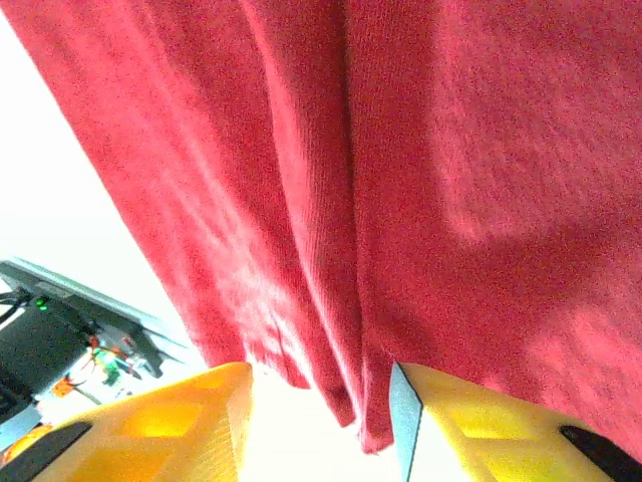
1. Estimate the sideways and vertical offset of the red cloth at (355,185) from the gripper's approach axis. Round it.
0.01 meters to the right and 0.04 meters up.
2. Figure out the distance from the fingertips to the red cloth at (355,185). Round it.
0.05 meters.
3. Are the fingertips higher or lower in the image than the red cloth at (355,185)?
Lower.
